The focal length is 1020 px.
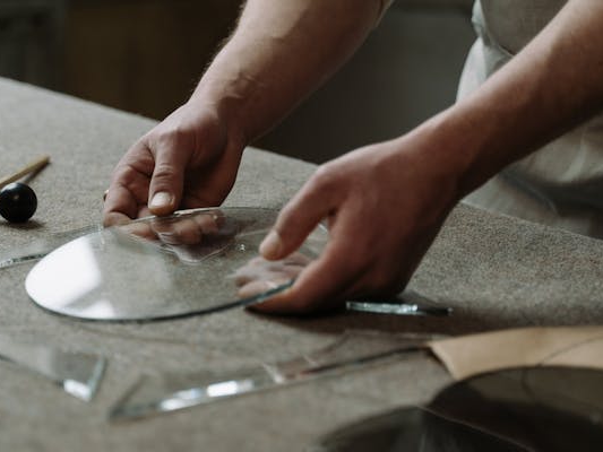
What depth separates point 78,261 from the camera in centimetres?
81

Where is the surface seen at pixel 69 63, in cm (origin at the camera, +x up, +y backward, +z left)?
(50, -310, 71)

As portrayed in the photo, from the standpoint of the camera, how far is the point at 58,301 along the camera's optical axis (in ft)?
2.45

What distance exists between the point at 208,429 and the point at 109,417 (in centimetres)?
6

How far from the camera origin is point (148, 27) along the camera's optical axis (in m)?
3.27

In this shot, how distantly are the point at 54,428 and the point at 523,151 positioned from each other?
0.42 metres

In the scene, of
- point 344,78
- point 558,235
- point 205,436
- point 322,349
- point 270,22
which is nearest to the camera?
point 205,436

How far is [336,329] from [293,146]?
282cm

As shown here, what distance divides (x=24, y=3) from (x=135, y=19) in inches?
17.0

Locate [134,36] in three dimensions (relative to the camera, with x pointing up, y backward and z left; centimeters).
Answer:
(60, -323, 53)

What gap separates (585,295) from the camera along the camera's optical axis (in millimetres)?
801

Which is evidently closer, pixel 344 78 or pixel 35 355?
pixel 35 355

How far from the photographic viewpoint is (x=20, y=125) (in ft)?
4.36

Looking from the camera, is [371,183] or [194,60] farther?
[194,60]

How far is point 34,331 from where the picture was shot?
2.32ft

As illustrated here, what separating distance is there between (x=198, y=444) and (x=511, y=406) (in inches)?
8.0

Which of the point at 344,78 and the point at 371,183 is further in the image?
the point at 344,78

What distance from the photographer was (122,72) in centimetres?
324

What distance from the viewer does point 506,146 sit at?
777 mm

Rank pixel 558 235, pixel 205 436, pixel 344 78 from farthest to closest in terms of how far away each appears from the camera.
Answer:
pixel 344 78 → pixel 558 235 → pixel 205 436

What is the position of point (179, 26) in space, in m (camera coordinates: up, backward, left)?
(0.66, -3.34, 0.40)

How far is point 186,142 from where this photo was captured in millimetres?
981

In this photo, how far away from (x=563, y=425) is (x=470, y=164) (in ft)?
0.71
